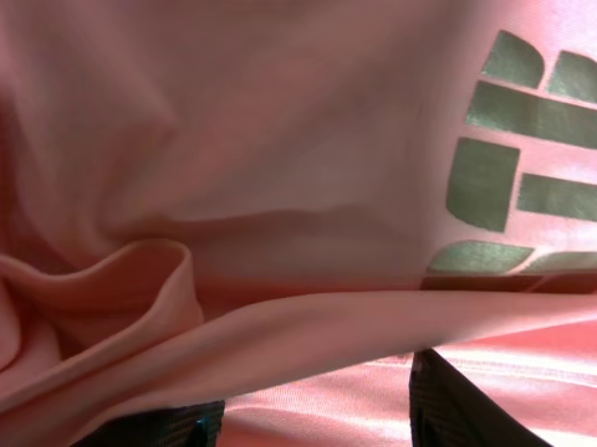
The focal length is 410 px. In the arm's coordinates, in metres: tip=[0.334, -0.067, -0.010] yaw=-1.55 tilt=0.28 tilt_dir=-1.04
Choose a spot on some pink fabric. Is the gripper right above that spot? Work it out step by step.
Pink fabric: pixel (183, 224)
Going straight down, the gripper lands at: (304, 363)
Gap right in the picture: about -0.025 m
Gap up in the picture: about 0.035 m
Picture right, in the arm's axes = (cos(yaw), sin(yaw)) = (cos(-1.55), sin(-1.55)) = (0.021, -1.000)
Picture up, in the arm's axes = (-sin(yaw), cos(yaw)) = (1.000, 0.021)
Move = gap right * picture right + gap up * picture up = -0.025 * (0.021, -1.000) + 0.035 * (1.000, 0.021) = (0.034, 0.026) m
Goal = tip + move = (0.334, -0.067) + (0.034, 0.026) = (0.368, -0.041) m
Length of the move = sqrt(0.034^2 + 0.026^2) = 0.043 m
Lined up (within 0.02 m)? 0.043 >= 0.02, so no
